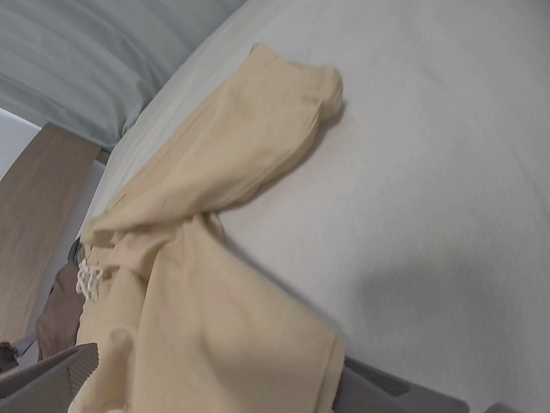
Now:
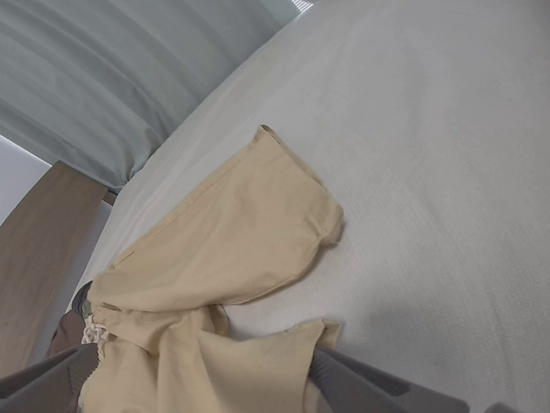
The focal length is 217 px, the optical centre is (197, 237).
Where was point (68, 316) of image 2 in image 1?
[64, 270]
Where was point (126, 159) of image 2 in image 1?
[118, 115]
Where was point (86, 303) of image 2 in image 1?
[80, 250]
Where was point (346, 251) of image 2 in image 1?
[349, 125]
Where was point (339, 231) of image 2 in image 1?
[340, 104]
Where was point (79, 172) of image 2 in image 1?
[70, 133]
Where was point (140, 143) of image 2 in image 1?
[132, 96]
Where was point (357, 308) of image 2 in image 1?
[370, 172]
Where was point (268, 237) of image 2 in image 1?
[264, 121]
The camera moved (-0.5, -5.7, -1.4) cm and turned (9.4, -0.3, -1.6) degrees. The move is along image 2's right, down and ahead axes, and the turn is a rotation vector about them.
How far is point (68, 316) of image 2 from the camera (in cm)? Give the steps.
In image 1: (64, 270)
Lens distortion: too large to triangulate
Depth: about 51.5 cm
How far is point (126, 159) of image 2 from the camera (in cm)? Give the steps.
In image 1: (118, 115)
Lens distortion: too large to triangulate
Depth: about 123.0 cm
